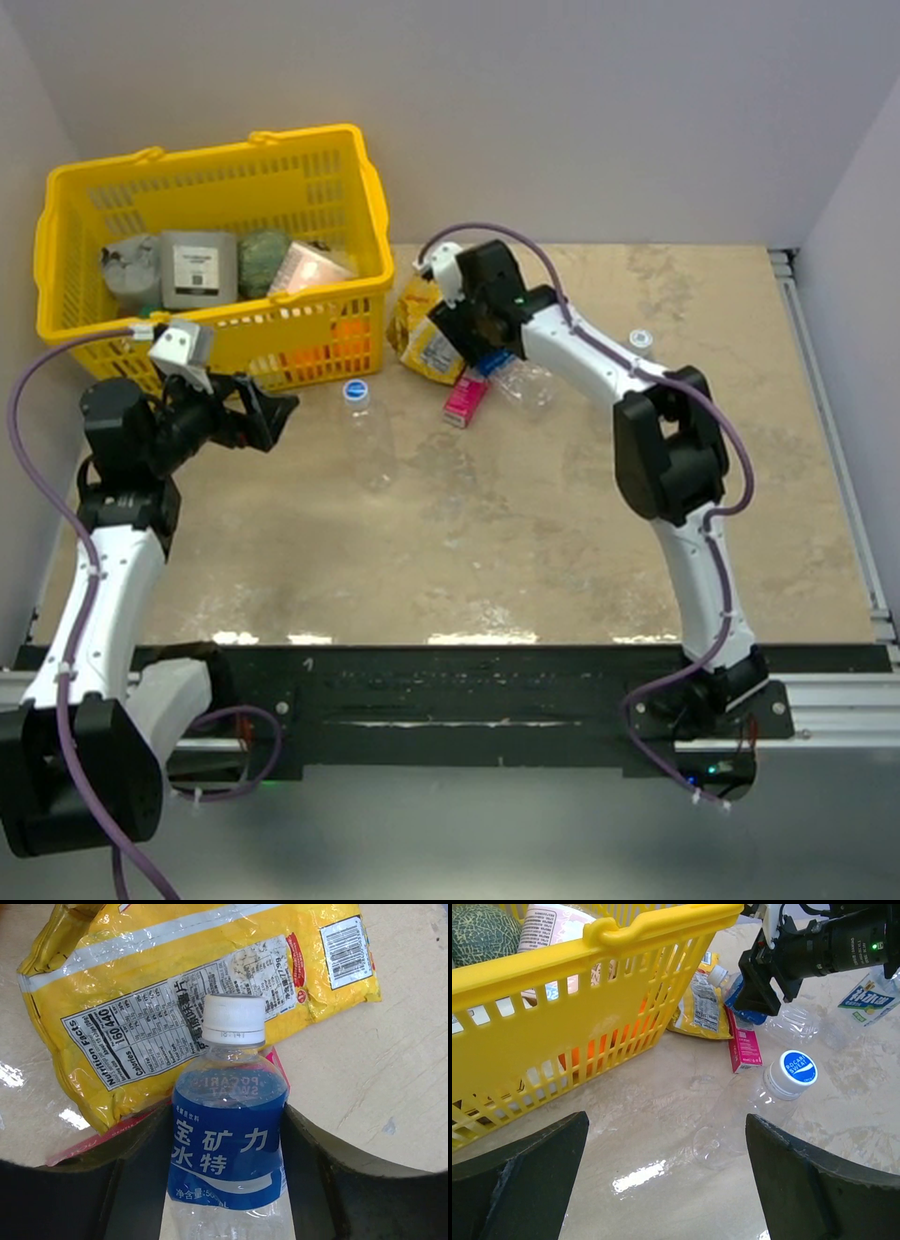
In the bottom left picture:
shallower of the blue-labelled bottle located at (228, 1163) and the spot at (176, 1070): The blue-labelled bottle located at (228, 1163)
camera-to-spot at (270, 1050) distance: 20.0 cm
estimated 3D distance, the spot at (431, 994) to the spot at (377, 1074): 9.2 cm
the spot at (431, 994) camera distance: 25.7 cm
